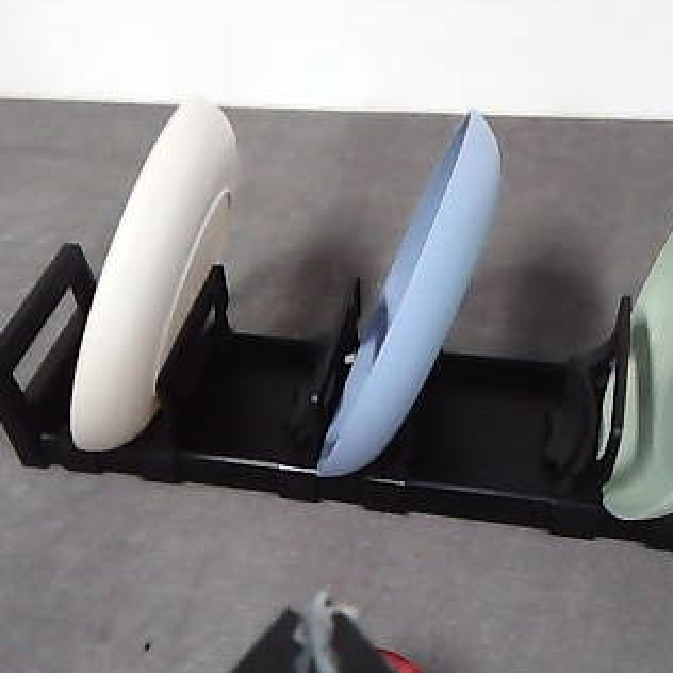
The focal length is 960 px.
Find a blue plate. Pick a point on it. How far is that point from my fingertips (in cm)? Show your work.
Where the fingertips would meet: pixel (322, 629), depth ≈ 13.4 cm
Blue plate: pixel (446, 235), depth ≈ 40.3 cm
Ahead = object depth - fingertip depth = 40.3 - 13.4 = 26.9 cm
Right of the fingertips ≈ 5.2 cm
Down from the fingertips ≈ -11.4 cm
Total distance = √(ahead² + right² + down²) = √(26.9² + 5.2² + (-11.4)²) = 29.7 cm
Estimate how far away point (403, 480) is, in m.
0.512
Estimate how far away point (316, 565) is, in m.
0.509
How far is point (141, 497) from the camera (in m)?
0.551
